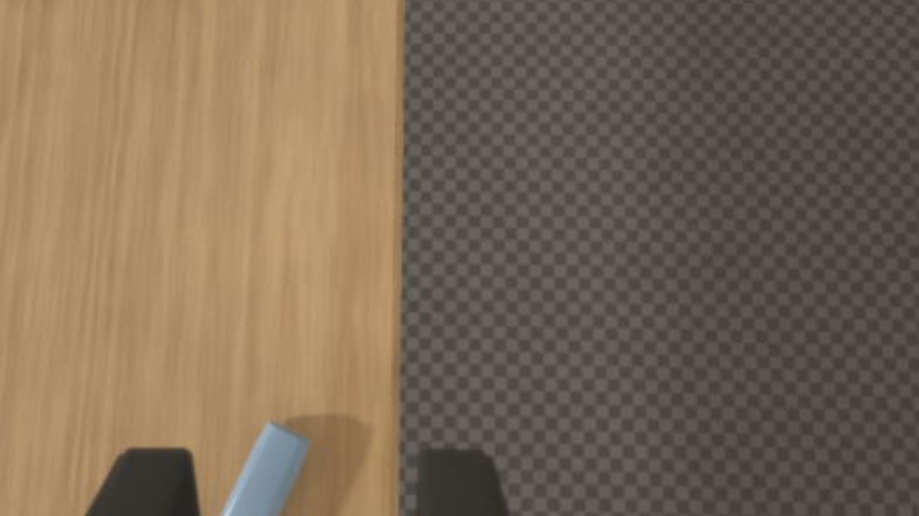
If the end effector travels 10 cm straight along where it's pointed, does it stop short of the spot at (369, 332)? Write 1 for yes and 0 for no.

0

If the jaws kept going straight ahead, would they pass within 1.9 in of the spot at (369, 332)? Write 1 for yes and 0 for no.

1

